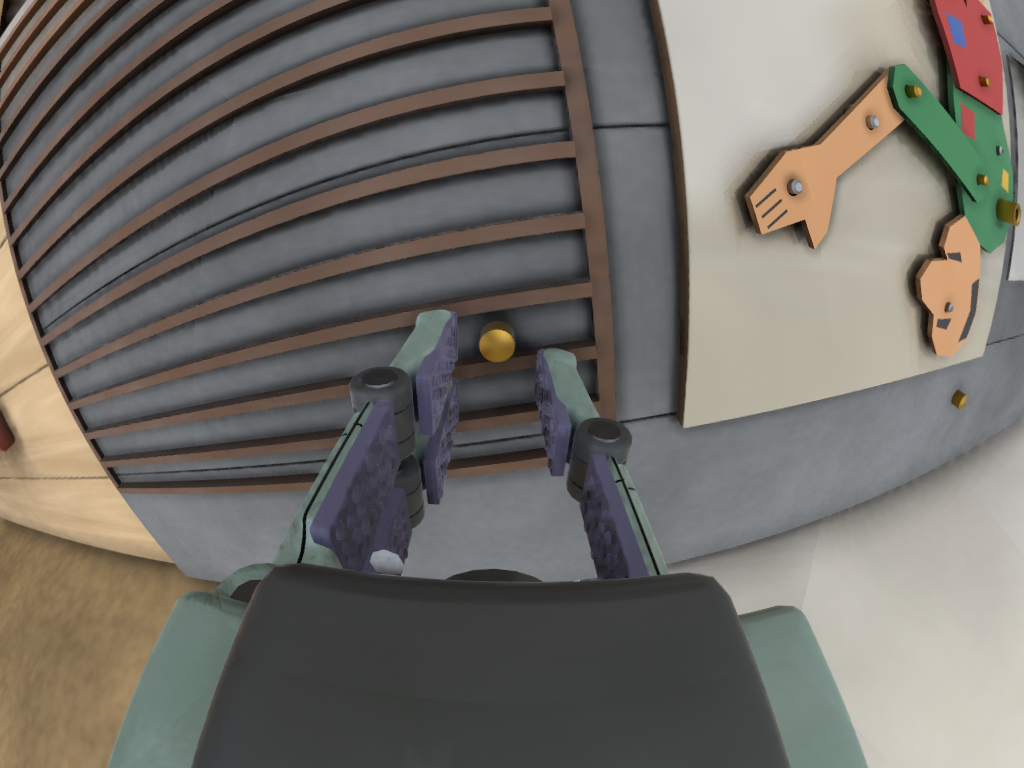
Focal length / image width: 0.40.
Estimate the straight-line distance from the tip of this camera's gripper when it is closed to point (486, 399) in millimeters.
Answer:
52

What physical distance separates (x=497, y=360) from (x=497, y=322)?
16mm

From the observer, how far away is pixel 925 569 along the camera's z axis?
17.7cm

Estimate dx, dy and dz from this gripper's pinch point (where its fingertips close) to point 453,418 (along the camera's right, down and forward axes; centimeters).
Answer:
(-1.5, 0.9, 0.7)

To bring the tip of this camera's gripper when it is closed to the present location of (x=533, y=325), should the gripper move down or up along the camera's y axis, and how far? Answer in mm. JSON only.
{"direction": "up", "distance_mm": 28}

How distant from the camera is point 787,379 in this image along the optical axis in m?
0.171

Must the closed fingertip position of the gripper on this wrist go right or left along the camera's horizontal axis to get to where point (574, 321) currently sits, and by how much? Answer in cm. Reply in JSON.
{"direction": "right", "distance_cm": 3.1}

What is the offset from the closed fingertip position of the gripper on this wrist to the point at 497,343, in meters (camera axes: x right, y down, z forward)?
(0.000, -0.019, 0.025)

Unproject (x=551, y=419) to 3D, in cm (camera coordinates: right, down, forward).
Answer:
(1.1, 1.0, 11.4)

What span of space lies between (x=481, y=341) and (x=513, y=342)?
13mm

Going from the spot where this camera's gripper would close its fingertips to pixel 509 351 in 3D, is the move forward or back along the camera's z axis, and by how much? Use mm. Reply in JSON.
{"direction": "forward", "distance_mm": 28}

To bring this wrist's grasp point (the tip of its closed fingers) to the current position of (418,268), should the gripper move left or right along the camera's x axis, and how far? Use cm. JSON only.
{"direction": "left", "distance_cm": 3.2}

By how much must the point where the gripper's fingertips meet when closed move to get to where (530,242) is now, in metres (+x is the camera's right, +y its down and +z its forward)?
(0.012, -0.058, 0.018)

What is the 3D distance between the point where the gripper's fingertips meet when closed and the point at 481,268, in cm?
5.4

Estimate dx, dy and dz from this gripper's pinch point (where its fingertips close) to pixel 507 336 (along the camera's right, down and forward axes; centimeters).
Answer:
(0.3, -2.2, 2.5)

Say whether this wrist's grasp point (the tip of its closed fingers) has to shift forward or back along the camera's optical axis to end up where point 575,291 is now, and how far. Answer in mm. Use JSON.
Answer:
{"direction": "forward", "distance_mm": 19}

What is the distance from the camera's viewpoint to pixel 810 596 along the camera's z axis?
208 mm

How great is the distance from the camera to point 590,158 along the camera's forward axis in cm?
13.0

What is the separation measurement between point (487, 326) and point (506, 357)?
15mm

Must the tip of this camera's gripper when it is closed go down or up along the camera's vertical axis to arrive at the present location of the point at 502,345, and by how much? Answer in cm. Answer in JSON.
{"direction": "up", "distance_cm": 1.9}
